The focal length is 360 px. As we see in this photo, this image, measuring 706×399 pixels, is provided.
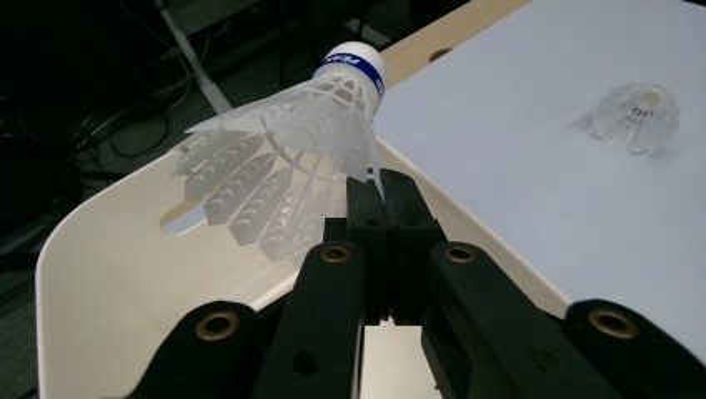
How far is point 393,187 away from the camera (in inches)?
4.07

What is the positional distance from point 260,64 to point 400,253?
70.92 inches

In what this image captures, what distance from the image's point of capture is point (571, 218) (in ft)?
1.010

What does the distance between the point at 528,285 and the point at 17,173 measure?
5.241ft

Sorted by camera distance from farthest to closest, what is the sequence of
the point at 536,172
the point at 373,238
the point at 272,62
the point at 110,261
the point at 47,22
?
the point at 272,62 → the point at 47,22 → the point at 536,172 → the point at 110,261 → the point at 373,238

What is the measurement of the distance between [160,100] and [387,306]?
1.841 metres

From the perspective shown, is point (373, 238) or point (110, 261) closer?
point (373, 238)

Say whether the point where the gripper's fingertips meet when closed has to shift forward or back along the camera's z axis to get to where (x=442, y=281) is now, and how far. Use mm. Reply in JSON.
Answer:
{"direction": "back", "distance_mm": 44}

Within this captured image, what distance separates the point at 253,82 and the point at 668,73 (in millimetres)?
1510

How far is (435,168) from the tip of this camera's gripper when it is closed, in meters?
0.263

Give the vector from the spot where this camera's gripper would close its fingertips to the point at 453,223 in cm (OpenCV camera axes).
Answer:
(3.8, 0.5, 5.7)

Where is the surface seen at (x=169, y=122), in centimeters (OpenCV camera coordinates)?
(-79.0, -33.2, 155.7)

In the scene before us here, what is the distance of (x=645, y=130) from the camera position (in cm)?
34.4

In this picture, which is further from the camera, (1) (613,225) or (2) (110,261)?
(1) (613,225)

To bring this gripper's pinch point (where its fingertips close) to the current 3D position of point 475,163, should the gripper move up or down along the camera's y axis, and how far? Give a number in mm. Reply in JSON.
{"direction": "up", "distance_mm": 41}

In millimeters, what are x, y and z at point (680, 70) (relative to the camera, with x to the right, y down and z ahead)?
(356, -139, 388)

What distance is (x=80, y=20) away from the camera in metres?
1.329

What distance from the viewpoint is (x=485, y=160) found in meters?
0.359

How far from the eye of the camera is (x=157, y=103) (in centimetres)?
160.6

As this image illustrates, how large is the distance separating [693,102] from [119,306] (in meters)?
0.534

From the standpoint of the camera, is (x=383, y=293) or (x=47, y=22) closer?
(x=383, y=293)

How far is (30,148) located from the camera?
131.2cm

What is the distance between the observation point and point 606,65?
16.12 inches

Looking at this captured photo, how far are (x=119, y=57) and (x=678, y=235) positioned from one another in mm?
1806

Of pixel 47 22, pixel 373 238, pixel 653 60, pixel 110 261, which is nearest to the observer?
pixel 373 238

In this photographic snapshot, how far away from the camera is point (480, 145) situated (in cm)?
37.0

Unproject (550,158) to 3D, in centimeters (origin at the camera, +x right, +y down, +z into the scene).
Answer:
(19.3, -3.9, 34.7)
